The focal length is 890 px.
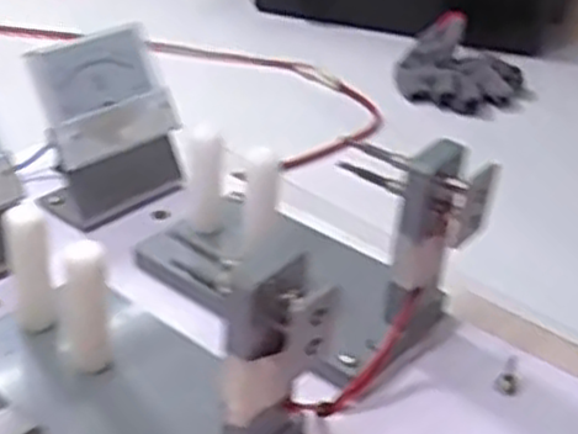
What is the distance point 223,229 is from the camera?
41.0 cm

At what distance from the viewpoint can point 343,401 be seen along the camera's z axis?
1.093 ft

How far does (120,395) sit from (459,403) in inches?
4.97

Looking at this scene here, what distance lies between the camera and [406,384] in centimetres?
34.5

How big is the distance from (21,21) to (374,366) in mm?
632

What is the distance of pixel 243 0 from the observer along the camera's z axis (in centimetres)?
88.4

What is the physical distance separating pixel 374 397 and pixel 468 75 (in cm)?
46.3

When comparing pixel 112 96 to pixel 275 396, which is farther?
pixel 112 96

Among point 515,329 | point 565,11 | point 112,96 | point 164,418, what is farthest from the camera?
point 565,11

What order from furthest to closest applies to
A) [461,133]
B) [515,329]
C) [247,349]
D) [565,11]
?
[565,11] > [461,133] > [515,329] > [247,349]

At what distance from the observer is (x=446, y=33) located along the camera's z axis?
0.770 metres

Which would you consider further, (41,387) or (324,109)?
(324,109)

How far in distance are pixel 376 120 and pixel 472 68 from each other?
113 mm

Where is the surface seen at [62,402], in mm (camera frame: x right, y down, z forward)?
(-80, 66, 311)

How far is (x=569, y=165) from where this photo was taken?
66.8cm

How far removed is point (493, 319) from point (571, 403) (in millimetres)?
51

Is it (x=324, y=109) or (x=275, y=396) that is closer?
(x=275, y=396)

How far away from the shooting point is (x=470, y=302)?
0.389m

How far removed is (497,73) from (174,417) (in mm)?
522

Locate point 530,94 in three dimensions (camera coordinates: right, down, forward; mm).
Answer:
(201, -102, 752)

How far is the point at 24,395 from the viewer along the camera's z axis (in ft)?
1.030

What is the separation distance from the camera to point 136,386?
316 mm

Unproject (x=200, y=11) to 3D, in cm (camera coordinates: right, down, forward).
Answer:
(-8.9, -20.5, 88.7)
